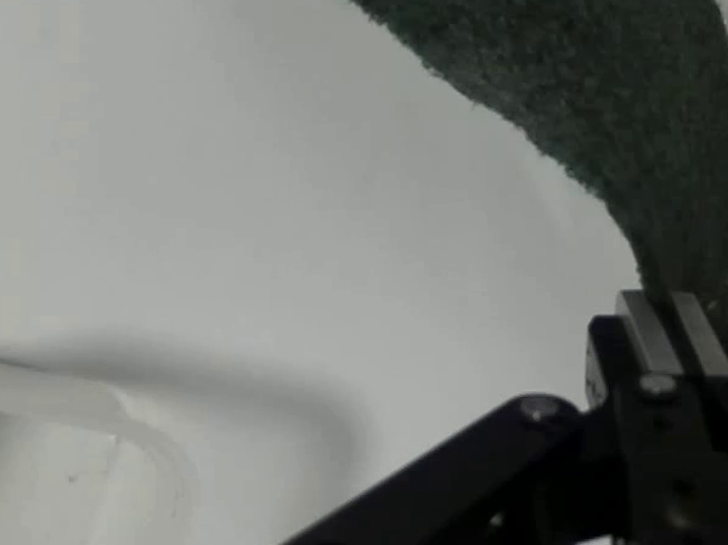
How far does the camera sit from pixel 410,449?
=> Its depth is about 32.9 cm.
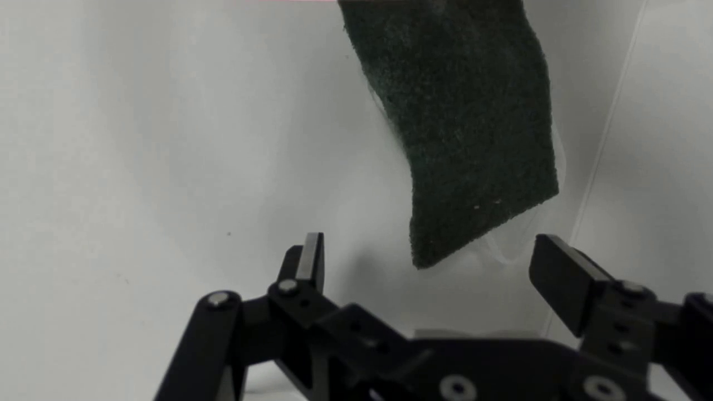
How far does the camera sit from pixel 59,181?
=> Its depth is about 16.3 cm.
